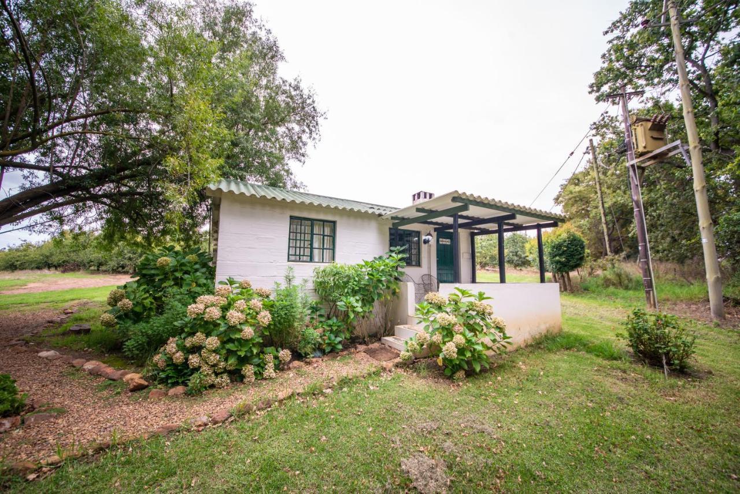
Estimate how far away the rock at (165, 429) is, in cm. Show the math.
Endpoints: (154, 433), (180, 424)
Actual span ≈ 27.7 cm
Span in pixels = √((180 - 154)² + (433 - 424)²) = 28 px
Focal length ≈ 260 px
Depth = focal length × actual span / span in pixels = 260 × 27.7 / 28 = 257.2 cm
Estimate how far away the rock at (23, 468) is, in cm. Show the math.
Endpoints: (10, 469), (37, 465)
Actual span ≈ 19.9 cm
Span in pixels = √((37 - 10)² + (469 - 465)²) = 27 px
Depth = focal length × actual span / span in pixels = 260 × 19.9 / 27 = 191.6 cm
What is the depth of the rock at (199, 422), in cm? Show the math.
Endpoints: (189, 423), (209, 418)
Actual span ≈ 22.4 cm
Span in pixels = √((209 - 189)² + (423 - 418)²) = 21 px
Depth = focal length × actual span / span in pixels = 260 × 22.4 / 21 = 277.3 cm
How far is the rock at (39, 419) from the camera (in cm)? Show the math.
Endpoints: (23, 421), (56, 413)
Actual span ≈ 34.3 cm
Span in pixels = √((56 - 23)² + (421 - 413)²) = 34 px
Depth = focal length × actual span / span in pixels = 260 × 34.3 / 34 = 262.3 cm
